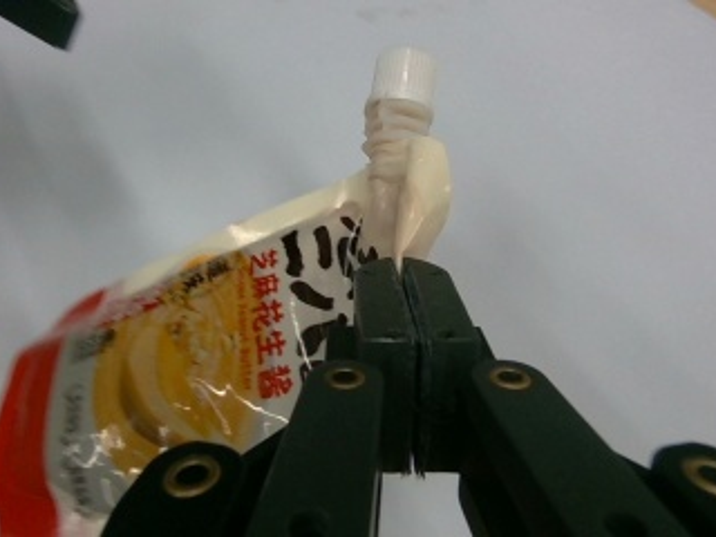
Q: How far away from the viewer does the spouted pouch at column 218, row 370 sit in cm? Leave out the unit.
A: 12.5
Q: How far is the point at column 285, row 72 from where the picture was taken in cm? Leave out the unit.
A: 25.1
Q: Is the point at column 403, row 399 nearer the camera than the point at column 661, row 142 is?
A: yes
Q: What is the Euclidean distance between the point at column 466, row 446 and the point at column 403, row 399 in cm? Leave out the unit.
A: 1.2
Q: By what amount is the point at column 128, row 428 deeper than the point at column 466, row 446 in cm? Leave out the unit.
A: 5.0
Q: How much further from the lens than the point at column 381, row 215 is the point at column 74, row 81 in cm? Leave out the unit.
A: 12.4
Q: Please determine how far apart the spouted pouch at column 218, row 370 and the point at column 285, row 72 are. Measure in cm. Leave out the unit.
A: 17.9
